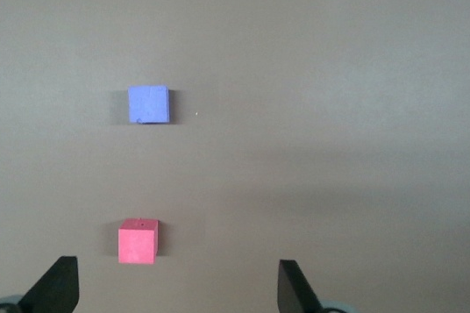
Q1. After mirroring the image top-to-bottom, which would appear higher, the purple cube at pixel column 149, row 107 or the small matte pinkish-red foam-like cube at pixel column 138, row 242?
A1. the small matte pinkish-red foam-like cube

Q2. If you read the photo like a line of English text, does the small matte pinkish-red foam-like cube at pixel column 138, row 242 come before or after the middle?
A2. before

